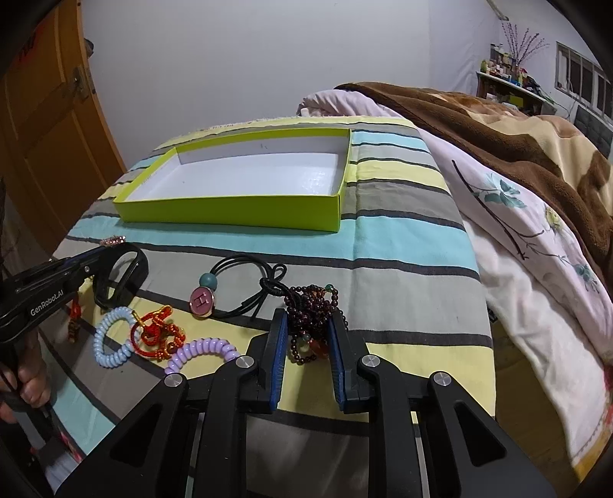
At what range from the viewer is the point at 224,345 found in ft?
0.41

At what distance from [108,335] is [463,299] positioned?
10.50 inches

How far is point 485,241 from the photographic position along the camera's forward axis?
0.29 meters

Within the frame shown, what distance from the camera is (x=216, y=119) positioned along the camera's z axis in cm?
109.2

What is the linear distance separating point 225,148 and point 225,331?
10.57 inches

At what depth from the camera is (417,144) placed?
0.28m

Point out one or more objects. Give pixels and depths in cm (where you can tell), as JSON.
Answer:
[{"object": "blue coil", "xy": [111, 344], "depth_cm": 13.0}, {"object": "purple coil", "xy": [201, 349], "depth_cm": 12.5}, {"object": "dark bead bracelet", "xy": [312, 306]}, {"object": "pink charm", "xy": [208, 297], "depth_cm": 14.3}, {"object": "red knot", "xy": [156, 333], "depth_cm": 12.0}]

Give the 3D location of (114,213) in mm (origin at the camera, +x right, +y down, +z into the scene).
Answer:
(-291, -68, 269)

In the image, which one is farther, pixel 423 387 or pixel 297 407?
pixel 297 407

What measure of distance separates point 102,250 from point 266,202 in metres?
0.16

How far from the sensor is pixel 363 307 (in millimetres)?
137

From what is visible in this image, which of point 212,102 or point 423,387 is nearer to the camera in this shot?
point 423,387

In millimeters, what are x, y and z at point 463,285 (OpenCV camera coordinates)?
(108, 19, 134)

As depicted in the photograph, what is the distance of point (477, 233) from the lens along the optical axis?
0.31 metres

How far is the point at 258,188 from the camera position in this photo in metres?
0.24

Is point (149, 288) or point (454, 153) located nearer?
point (149, 288)

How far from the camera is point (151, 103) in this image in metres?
0.87

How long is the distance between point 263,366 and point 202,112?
1388 millimetres
